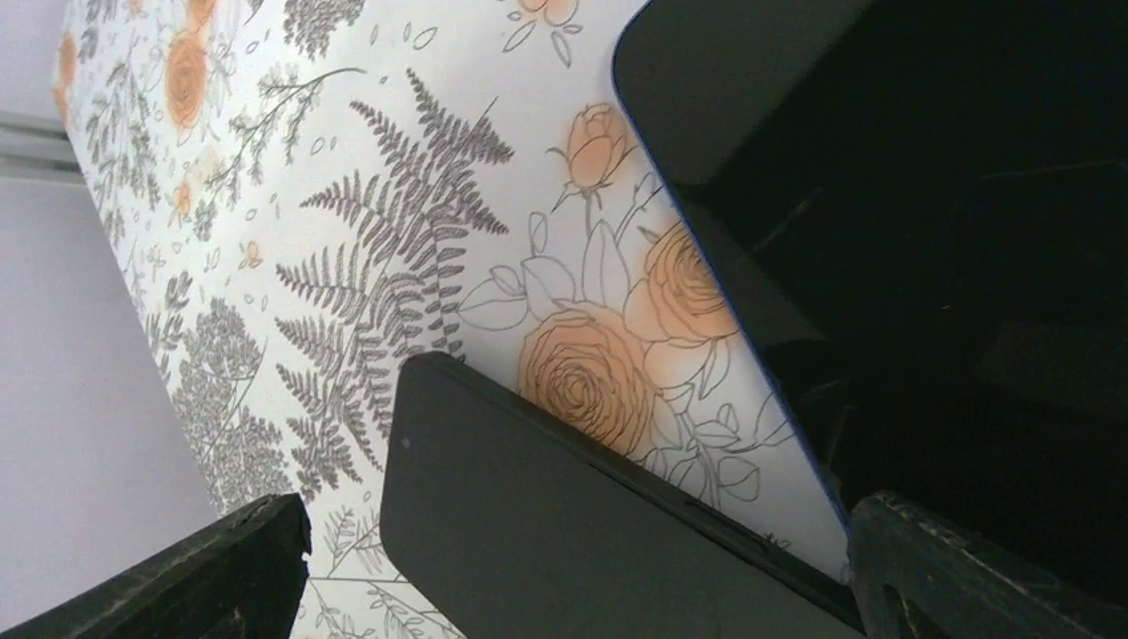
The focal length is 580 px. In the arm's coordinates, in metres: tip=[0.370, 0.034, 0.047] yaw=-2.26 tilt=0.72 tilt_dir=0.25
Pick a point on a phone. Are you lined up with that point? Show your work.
Phone: pixel (550, 545)
Spot straight below the gripper: (677, 468)
Offset right in the picture: about -0.031 m
Offset up in the picture: about -0.022 m
Picture right, in the arm's axes = (cos(yaw), sin(yaw)) = (cos(-2.26), sin(-2.26)) = (-0.636, -0.772)
Picture up, in the arm's axes = (-sin(yaw), cos(yaw)) = (0.772, -0.636)
Move = offset right * picture right + offset up * picture up = -0.031 * (-0.636, -0.772) + (-0.022) * (0.772, -0.636) = (0.003, 0.038) m
Target = tip + move = (0.370, 0.034) + (0.003, 0.038) = (0.373, 0.072) m
Distance to move = sqrt(0.003^2 + 0.038^2) = 0.038 m
Lined up (within 0.02 m)? 0.038 >= 0.02, so no
